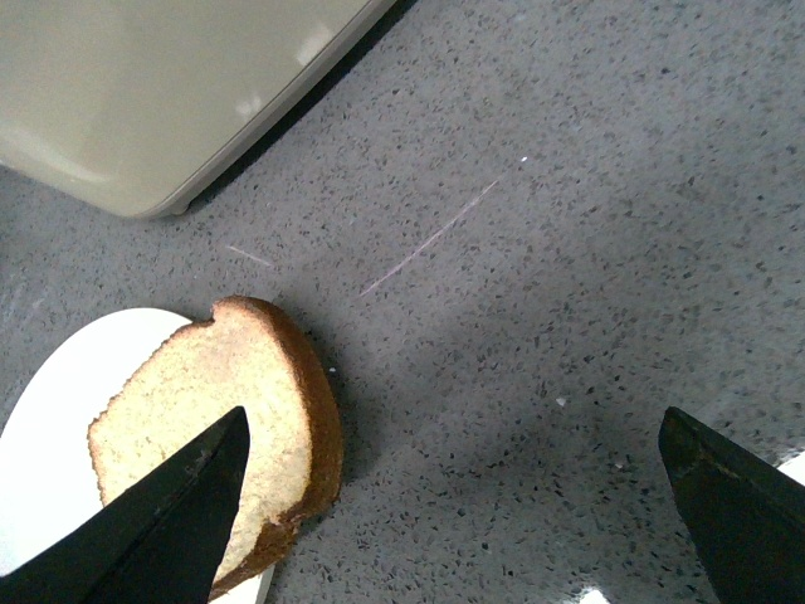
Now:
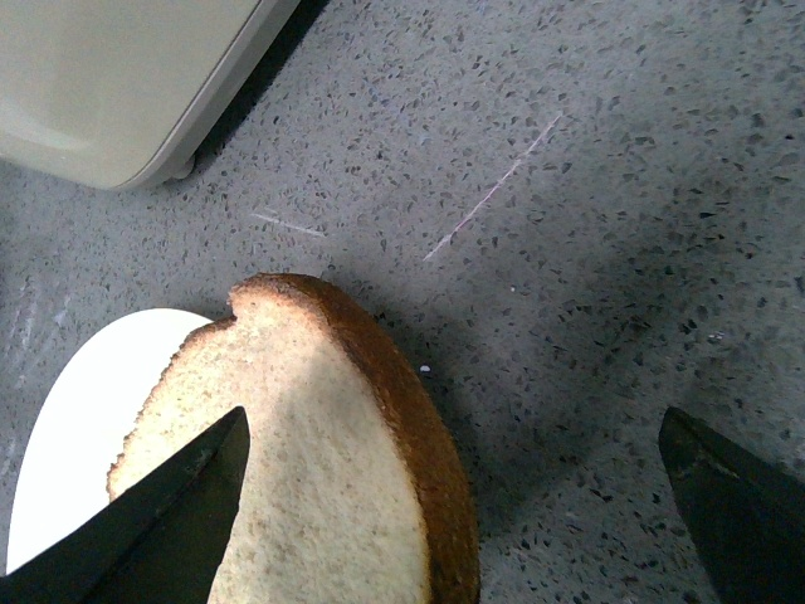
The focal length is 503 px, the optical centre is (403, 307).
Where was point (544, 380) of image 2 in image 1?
[401, 383]
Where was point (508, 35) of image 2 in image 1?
[412, 168]
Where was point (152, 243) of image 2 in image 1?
[145, 258]
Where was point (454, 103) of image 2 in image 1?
[374, 203]
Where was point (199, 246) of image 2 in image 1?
[184, 266]
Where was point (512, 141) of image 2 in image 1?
[405, 234]
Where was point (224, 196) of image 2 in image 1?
[209, 234]
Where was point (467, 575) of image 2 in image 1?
[332, 478]
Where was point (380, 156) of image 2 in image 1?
[323, 227]
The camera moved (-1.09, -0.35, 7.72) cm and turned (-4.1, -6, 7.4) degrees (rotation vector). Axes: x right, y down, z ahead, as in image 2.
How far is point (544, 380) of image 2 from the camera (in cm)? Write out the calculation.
Match in image 1: (401, 383)
Lens distortion: small
With the camera's turn undone = (401, 383) rotated by (4.1, 6, -7.4) degrees = (461, 343)
Parallax in x = 461 - 544 = -83 px
Pixels from centre = 461 - 403 = 58 px
Depth = (focal length * move right - pixels from centre * move ahead) / parallax = (503 * (-1.09) - 58 * 7.72) / (-83) = (-548.27 - 447.76) / (-83) = -996.03 / (-83) = 12.0 cm
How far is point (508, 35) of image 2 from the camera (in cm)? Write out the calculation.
Match in image 1: (412, 168)
Lens distortion: small
With the camera's turn undone = (412, 168) rotated by (4.1, 6, -7.4) degrees = (445, 124)
Parallax in y = 124 - 35 = 89 px
Pixels from centre = 124 - 307 = -183 px
Depth = (focal length * move down - pixels from centre * move ahead) / parallax = (503 * (-0.35) - (-183) * 7.72) / 89 = (-176.05 - (-1412.76)) / 89 = 1236.71 / 89 = 13.9 cm
